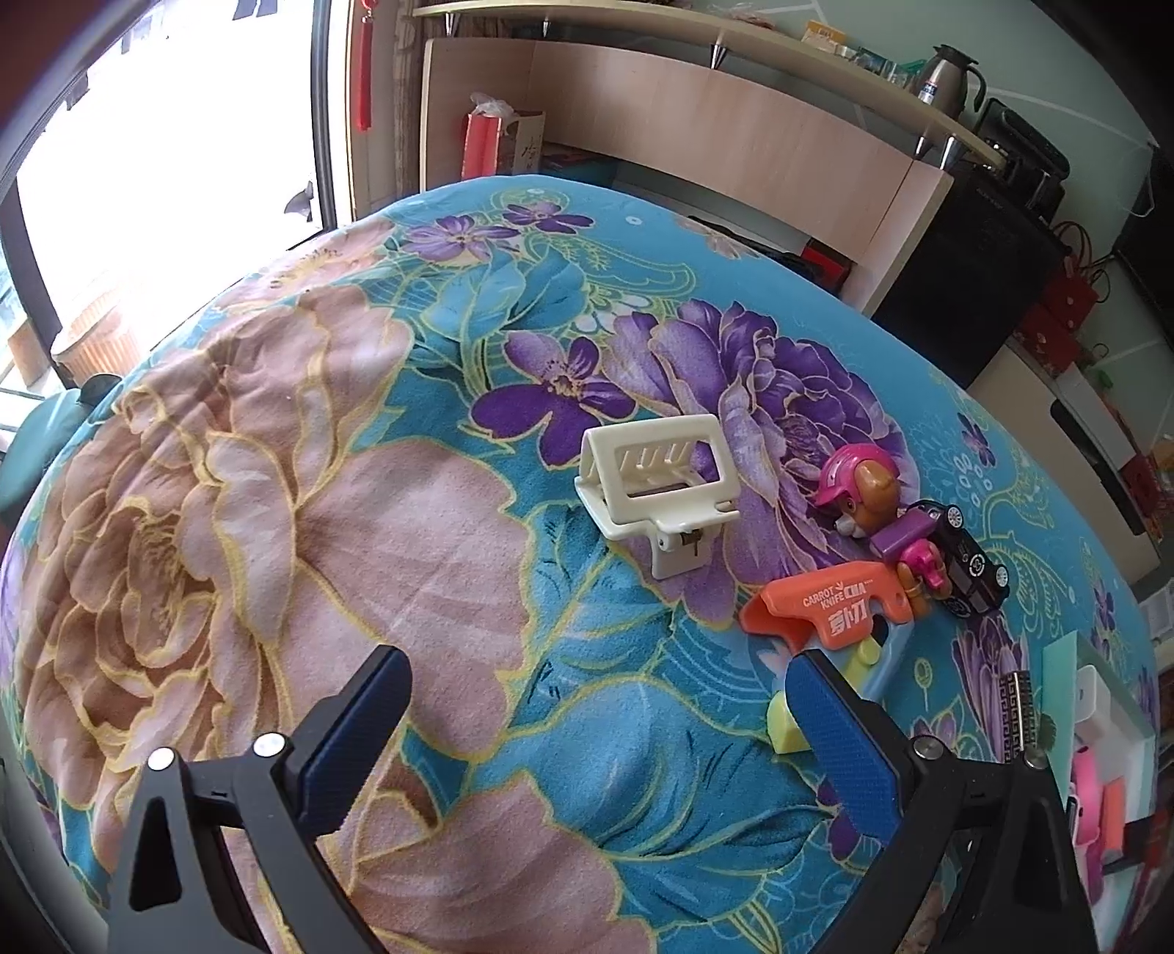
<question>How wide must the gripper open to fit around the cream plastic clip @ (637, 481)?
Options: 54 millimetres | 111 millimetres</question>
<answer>54 millimetres</answer>
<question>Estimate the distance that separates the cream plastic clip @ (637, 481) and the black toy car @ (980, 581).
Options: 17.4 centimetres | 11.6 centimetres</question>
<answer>17.4 centimetres</answer>
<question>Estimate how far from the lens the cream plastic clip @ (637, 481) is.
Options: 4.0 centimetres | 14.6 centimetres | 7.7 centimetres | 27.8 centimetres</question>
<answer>14.6 centimetres</answer>
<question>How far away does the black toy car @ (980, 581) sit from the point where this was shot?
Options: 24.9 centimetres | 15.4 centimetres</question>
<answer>15.4 centimetres</answer>
